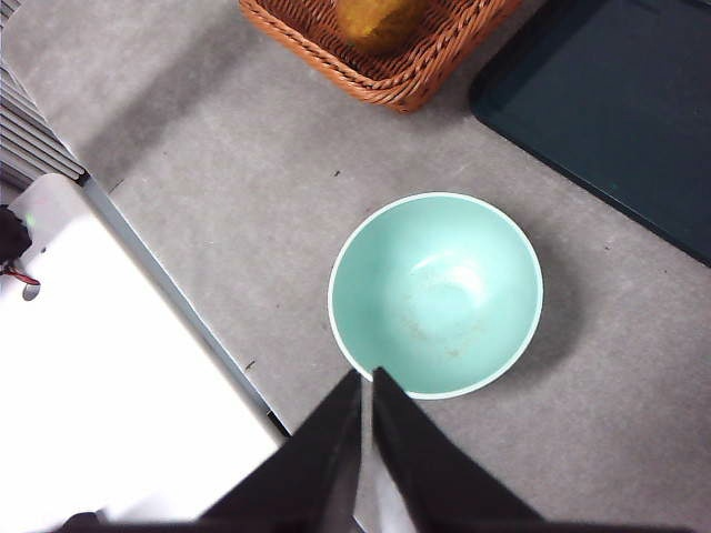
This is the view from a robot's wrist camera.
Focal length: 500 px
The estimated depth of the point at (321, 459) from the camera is 8.1 cm.
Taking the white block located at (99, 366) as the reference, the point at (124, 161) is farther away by 6.9 cm.
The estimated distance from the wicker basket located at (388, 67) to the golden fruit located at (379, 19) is 3.8 cm.
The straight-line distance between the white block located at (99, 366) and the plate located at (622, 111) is 42.0 cm.
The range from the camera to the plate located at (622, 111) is 33.4 cm.
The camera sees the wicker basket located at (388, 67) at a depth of 39.8 cm.
